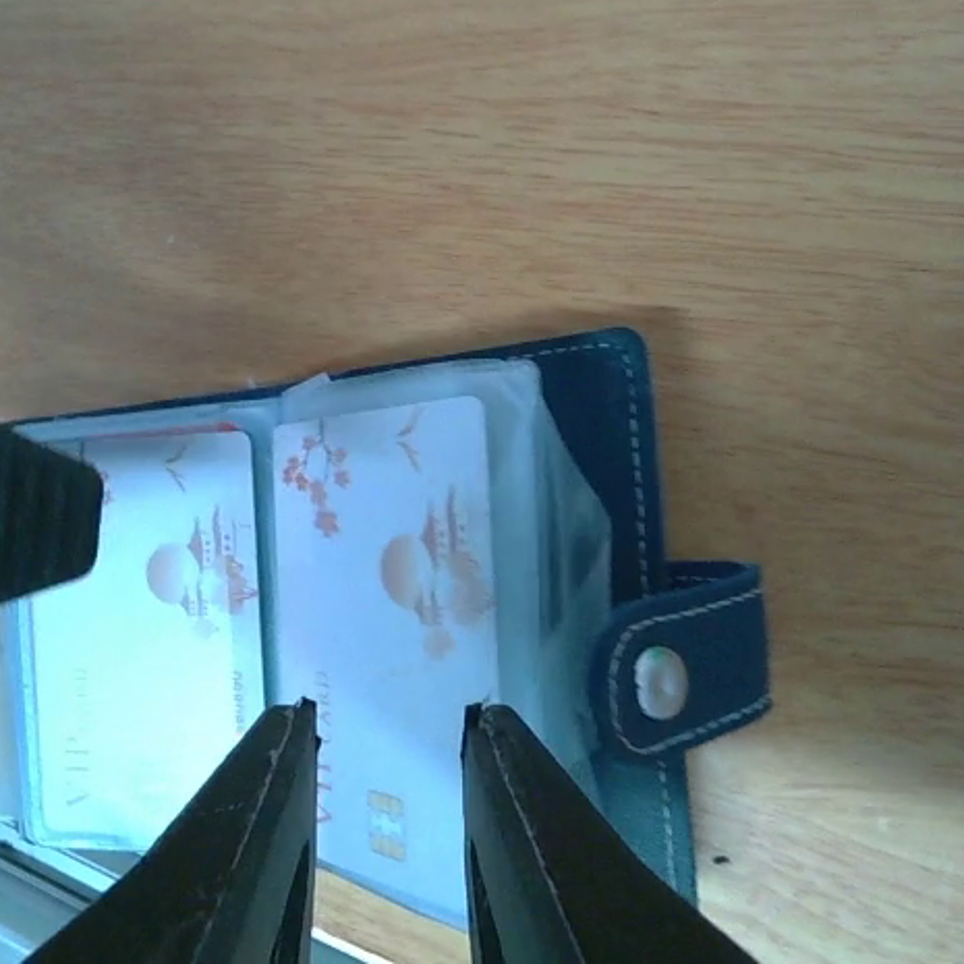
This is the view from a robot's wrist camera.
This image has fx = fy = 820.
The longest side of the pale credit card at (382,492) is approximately 8.7 cm.
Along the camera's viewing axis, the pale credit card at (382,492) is 14.7 cm out.
